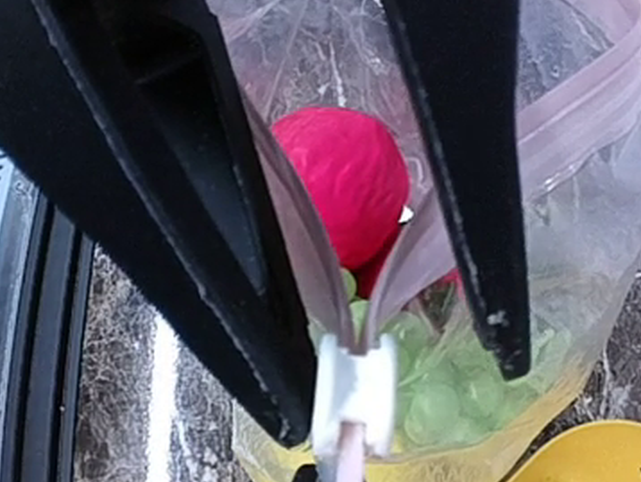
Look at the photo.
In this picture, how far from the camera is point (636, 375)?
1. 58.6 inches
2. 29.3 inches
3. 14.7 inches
3
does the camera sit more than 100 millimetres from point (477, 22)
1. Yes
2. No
2
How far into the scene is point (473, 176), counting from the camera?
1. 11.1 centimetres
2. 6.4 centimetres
2
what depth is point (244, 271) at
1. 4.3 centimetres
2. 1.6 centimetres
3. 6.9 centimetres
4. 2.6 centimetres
3
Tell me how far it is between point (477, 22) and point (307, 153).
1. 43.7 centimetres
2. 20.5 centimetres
2
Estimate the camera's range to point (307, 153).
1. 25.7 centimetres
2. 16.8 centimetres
1
